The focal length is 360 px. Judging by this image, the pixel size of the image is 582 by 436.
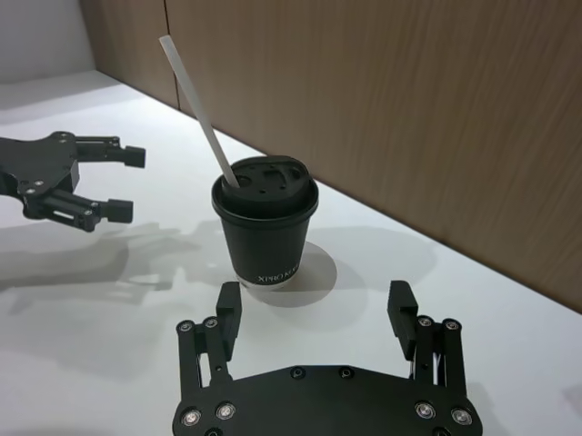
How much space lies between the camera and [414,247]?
0.396m

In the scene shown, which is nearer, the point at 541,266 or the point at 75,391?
the point at 75,391

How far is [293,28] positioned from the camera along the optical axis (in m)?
0.414

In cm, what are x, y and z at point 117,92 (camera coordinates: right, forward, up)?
(-35.7, 72.4, 25.7)

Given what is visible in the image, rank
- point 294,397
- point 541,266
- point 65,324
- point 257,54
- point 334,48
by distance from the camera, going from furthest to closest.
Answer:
point 257,54 → point 334,48 → point 541,266 → point 65,324 → point 294,397

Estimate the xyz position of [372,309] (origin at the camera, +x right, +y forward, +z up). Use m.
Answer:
(0.074, 0.330, -0.085)

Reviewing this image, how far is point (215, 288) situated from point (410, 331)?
230 mm

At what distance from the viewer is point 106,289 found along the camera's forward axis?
333mm

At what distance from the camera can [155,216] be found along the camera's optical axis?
420 millimetres

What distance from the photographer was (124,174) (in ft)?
1.592

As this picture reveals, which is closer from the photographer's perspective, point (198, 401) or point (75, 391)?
point (198, 401)

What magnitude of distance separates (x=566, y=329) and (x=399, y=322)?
26.9cm

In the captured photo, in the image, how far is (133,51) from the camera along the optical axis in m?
0.690

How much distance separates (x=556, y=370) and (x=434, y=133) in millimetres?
231

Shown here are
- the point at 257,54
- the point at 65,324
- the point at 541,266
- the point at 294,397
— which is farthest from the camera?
the point at 257,54

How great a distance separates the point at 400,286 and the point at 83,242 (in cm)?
34.7

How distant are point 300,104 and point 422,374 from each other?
1.273 ft

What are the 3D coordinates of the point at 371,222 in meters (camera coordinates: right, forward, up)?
(0.095, 0.431, -0.005)

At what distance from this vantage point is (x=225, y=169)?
0.918ft

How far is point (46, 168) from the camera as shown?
0.907 feet

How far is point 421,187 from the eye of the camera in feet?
1.281

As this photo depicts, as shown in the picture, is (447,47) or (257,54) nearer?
(447,47)

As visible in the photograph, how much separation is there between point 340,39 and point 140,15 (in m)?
0.430
